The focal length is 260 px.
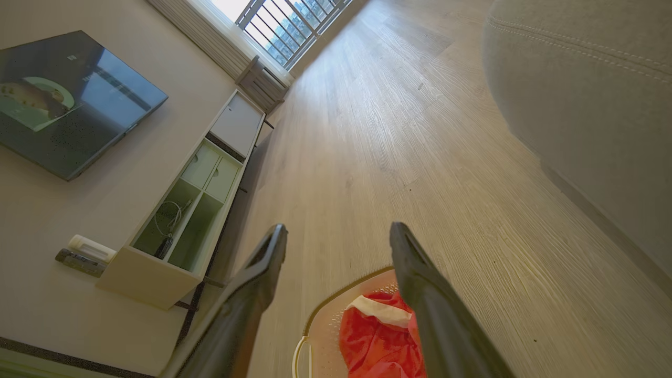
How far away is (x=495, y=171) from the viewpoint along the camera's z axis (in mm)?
608

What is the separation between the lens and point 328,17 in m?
3.431

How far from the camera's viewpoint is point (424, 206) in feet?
2.325

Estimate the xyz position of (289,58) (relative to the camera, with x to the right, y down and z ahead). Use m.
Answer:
(-0.657, -1.870, 3.710)

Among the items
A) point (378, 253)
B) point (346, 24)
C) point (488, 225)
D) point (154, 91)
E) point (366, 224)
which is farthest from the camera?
point (346, 24)

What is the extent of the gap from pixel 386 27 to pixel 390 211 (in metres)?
1.720

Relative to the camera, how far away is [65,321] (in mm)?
1080

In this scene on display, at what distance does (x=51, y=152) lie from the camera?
1305 mm

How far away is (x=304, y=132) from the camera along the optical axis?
193.4 cm

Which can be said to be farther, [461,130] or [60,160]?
[60,160]

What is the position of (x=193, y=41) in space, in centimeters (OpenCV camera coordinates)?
(-179.5, -186.8, 323.9)

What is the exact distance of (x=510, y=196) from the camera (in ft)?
1.804

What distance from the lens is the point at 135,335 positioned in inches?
48.64

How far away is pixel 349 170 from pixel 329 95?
1.103 meters

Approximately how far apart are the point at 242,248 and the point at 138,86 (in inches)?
63.82

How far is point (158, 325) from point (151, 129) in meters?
1.455

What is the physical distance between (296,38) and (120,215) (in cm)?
314.4

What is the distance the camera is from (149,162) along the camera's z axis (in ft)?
6.014

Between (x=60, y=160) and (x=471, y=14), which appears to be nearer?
(x=471, y=14)

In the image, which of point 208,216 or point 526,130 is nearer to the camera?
point 526,130

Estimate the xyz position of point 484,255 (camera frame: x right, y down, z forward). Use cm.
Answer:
(30.2, 13.5, 52.2)

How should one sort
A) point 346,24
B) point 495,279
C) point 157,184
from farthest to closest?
point 346,24 → point 157,184 → point 495,279

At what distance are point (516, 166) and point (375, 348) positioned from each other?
49.4cm
